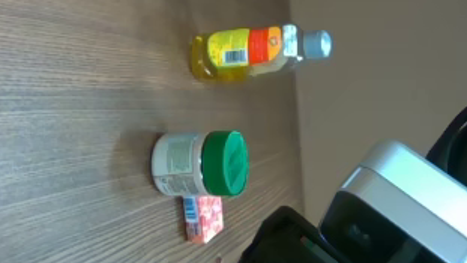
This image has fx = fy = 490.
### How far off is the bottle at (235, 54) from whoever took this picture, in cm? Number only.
56.0

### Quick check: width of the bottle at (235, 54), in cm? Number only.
5.3

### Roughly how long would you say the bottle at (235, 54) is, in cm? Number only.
16.3

